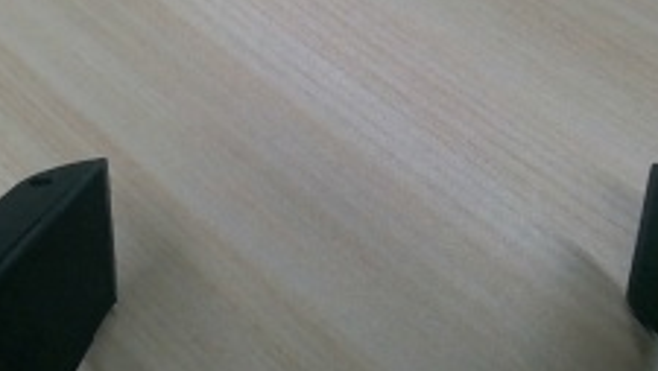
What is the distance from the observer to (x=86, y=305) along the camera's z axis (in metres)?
0.079

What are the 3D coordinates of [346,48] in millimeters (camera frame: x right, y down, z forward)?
(3, -27, 124)

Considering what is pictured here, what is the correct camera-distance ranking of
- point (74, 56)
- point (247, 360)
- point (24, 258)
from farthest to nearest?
point (74, 56), point (247, 360), point (24, 258)

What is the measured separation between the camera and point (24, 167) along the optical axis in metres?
0.111

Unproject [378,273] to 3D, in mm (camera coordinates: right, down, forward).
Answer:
(8, 14, 107)

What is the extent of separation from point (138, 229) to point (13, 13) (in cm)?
5.5

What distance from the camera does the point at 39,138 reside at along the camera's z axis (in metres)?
0.114

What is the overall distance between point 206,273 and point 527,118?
0.213 ft

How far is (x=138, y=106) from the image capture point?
0.117 meters

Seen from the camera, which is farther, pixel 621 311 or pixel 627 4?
pixel 627 4

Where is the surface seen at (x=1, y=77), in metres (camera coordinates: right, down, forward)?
(-0.063, -0.021, 0.119)

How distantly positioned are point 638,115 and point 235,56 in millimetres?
78

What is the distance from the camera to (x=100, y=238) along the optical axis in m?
0.081

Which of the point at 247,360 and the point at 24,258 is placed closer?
the point at 24,258

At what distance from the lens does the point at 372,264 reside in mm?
107

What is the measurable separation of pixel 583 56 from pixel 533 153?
0.083ft

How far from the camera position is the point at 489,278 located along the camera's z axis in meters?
0.107

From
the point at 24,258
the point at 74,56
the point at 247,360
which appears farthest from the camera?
the point at 74,56

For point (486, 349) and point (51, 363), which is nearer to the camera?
point (51, 363)

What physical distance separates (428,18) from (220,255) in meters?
0.063

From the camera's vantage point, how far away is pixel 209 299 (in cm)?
10.4

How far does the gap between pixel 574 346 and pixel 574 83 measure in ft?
0.164

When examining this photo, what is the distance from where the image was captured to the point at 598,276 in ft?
0.355
